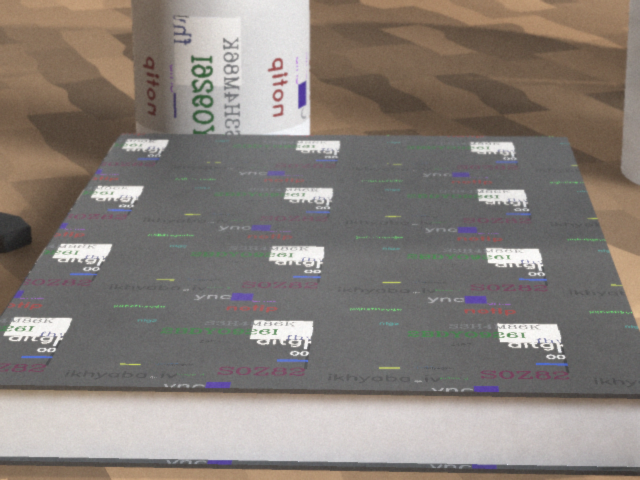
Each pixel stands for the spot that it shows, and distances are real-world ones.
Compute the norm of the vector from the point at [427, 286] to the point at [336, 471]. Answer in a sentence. Between the point at [427, 286] and the point at [336, 471], the distance is 6.7 centimeters.
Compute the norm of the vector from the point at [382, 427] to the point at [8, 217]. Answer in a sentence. Between the point at [382, 427] and the point at [8, 217], the distance is 17.6 centimeters.
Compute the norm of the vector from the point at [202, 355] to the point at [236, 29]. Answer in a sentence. Between the point at [202, 355] and the point at [236, 29], the distance is 19.5 centimeters.
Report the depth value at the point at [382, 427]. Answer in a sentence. From where the picture was taken, the point at [382, 427] is about 33.1 centimeters away.
